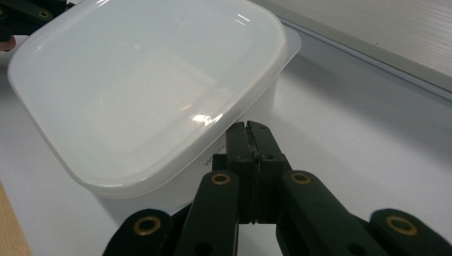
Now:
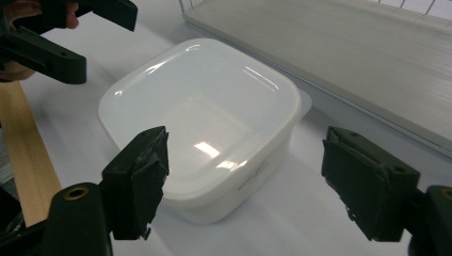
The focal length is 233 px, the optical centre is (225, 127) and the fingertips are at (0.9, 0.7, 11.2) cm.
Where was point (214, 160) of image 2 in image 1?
[169, 123]
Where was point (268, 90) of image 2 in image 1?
[240, 27]
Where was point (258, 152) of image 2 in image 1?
[227, 111]
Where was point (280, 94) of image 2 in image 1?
[259, 32]
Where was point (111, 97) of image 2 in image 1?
[29, 54]
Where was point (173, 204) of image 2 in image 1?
[103, 193]
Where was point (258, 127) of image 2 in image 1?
[228, 78]
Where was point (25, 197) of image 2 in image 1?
out of view
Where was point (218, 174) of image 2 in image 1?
[171, 144]
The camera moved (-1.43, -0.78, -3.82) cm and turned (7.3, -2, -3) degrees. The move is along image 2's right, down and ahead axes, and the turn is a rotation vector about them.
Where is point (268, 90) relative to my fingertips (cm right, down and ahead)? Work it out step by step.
In image 1: (240, 27)
Lens distortion: small
Corrected for the turn = (240, 27) rotated by (-7.3, 2, 3) degrees = (252, 61)
Parallax in y = 61 − 90 = -29 px
Pixels from centre = 61 − 127 = -66 px
Depth = (focal length × move down − pixels from centre × move ahead) ÷ parallax = (233 × (-0.78) − (-66) × (-3.82)) ÷ (-29) = (-181.74 − 252.12) ÷ (-29) = -433.86 ÷ (-29) = 15.0 cm
Right of the camera = (x − centre x) × depth ÷ focal length = (268 − 225) × 15.0 ÷ 233 = 2.8 cm
Down from the camera = (y − centre y) × depth ÷ focal length = (90 − 127) × 15.0 ÷ 233 = -2.4 cm
From the fingertips = (right, down, depth) − fingertips = (2.8, -2.4, 15.0) − (0.9, 0.7, 11.2) = (1.9, -3.1, 3.8) cm
Between the fingers? no
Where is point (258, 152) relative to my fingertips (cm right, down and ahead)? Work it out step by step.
In image 1: (227, 111)
Lens distortion: small
Corrected for the turn = (227, 111) rotated by (-7.3, 2, 3) degrees = (235, 141)
Parallax in x = 235 − 258 = -23 px
Pixels from centre = 235 − 225 = 10 px
Depth = (focal length × move right − pixels from centre × move ahead) ÷ parallax = (233 × (-1.43) − 10 × (-3.82)) ÷ (-23) = (-333.19 − (-38.2)) ÷ (-23) = -294.99 ÷ (-23) = 12.8 cm
Right of the camera = (x − centre x) × depth ÷ focal length = (258 − 225) × 12.8 ÷ 233 = 1.8 cm
Down from the camera = (y − centre y) × depth ÷ focal length = (152 − 127) × 12.8 ÷ 233 = 1.4 cm
From the fingertips = (right, down, depth) − fingertips = (1.8, 1.4, 12.8) − (0.9, 0.7, 11.2) = (0.9, 0.7, 1.6) cm
Between the fingers? maybe
